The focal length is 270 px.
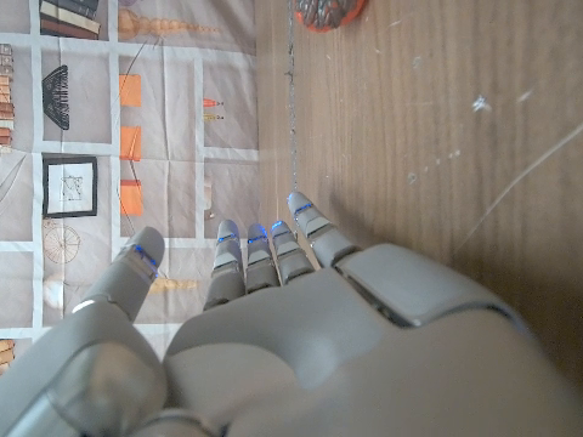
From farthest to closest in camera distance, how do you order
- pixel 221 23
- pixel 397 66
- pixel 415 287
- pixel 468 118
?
pixel 221 23, pixel 397 66, pixel 468 118, pixel 415 287

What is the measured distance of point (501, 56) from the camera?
93mm

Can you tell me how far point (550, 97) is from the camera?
0.266 feet

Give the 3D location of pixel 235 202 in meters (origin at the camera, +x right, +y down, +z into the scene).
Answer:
(-0.117, -0.030, 0.538)

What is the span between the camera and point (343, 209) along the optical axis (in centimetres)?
19.5

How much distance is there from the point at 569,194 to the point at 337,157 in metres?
0.14

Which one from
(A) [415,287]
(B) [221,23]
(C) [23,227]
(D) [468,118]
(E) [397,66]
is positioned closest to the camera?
(A) [415,287]

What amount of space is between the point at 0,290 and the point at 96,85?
0.39 meters

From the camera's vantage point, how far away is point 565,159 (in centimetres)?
7.9

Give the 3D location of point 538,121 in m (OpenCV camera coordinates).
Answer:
(0.064, -0.023, 0.084)

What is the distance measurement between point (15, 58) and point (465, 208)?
702mm

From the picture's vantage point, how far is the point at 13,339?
41.5cm

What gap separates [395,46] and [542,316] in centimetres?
11.4

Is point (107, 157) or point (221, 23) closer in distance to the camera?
point (107, 157)

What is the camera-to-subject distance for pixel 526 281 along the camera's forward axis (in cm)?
8.7

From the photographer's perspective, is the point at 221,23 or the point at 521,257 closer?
the point at 521,257

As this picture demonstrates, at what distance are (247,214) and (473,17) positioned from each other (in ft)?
1.55

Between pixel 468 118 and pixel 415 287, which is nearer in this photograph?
pixel 415 287

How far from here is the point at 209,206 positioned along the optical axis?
1.716 feet

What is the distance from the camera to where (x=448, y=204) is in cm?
11.2

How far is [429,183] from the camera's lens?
0.12m

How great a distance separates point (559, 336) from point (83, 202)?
59.2 centimetres

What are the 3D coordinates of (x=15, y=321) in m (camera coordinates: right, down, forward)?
(-0.500, 0.171, 0.416)
